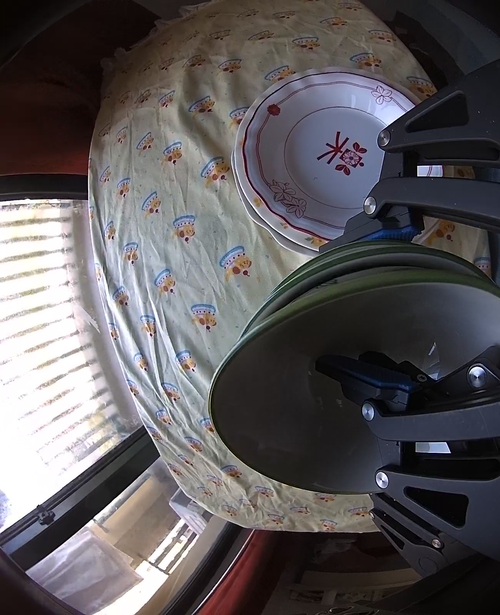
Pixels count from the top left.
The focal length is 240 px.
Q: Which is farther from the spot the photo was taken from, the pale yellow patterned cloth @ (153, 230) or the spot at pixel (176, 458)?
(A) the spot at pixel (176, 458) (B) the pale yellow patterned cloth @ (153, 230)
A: (A)
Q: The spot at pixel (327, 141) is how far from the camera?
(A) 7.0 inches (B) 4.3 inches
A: (A)
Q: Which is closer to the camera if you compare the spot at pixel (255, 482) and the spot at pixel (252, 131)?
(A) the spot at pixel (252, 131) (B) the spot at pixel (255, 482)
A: (A)
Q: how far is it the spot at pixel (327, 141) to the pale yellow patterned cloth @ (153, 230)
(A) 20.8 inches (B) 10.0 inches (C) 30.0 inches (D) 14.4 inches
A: (B)
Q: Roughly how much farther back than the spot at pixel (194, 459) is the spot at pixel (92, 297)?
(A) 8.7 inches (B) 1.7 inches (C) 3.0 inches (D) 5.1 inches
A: (D)
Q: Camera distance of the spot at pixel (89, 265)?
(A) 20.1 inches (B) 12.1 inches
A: (A)
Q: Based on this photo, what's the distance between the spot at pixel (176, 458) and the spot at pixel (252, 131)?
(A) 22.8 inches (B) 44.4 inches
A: (A)
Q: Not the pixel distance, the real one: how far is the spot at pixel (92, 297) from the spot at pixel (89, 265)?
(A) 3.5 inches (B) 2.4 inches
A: (A)
